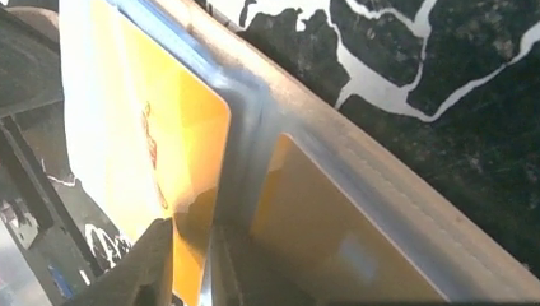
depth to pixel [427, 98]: 9.2 cm
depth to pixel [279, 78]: 10.9 cm
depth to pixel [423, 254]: 9.5 cm
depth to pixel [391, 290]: 10.2 cm
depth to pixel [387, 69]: 9.4 cm
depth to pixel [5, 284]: 53.9 cm
